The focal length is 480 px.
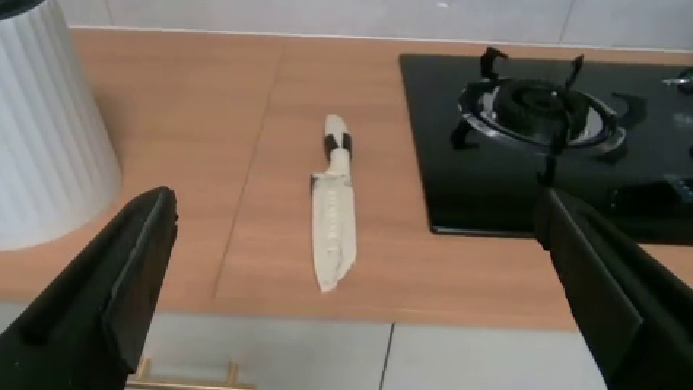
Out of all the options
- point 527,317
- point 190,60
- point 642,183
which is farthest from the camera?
point 190,60

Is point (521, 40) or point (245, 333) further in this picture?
point (521, 40)

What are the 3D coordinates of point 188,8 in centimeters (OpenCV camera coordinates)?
(-27.8, -32.8, 83.9)

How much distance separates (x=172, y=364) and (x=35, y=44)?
0.34 metres

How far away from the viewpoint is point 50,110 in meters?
0.38

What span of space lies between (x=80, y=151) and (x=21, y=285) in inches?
5.09

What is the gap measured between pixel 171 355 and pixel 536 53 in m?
0.75

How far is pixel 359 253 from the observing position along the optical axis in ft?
1.51

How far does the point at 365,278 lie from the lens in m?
0.44

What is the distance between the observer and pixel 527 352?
49.7 centimetres

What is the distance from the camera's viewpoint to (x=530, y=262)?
1.542 feet

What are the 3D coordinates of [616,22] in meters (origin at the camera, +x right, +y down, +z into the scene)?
(0.470, -0.300, 0.867)

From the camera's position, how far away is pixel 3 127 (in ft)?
1.17

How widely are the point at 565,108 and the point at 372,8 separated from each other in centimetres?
37.6

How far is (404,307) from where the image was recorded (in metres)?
0.42

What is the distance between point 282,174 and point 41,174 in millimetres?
240

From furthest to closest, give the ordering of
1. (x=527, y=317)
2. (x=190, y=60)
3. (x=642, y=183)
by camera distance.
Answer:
(x=190, y=60) > (x=642, y=183) > (x=527, y=317)

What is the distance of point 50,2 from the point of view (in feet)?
1.22

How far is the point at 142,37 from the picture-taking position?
0.81 m

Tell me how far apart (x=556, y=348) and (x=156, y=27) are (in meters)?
0.81

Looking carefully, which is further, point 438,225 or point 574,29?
point 574,29

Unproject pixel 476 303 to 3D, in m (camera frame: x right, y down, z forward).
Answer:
(0.116, 0.097, 0.431)
